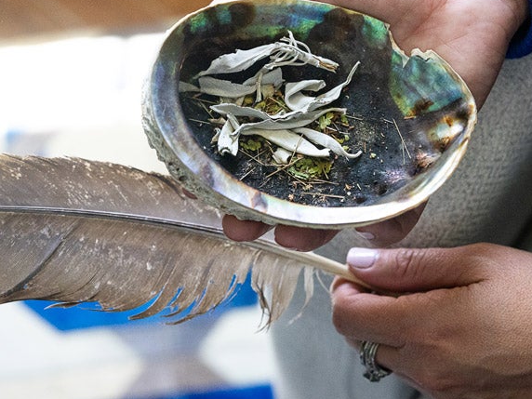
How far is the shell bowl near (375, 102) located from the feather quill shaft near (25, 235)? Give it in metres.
roughly 0.17 m

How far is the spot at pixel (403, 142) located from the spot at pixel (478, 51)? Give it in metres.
roughly 0.07 m

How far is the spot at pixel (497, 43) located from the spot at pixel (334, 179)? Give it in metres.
roughly 0.11 m

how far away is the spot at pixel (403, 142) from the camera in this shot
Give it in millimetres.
roughly 609 mm

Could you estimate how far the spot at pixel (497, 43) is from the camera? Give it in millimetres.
roughly 646 mm

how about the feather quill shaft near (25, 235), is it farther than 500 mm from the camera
yep

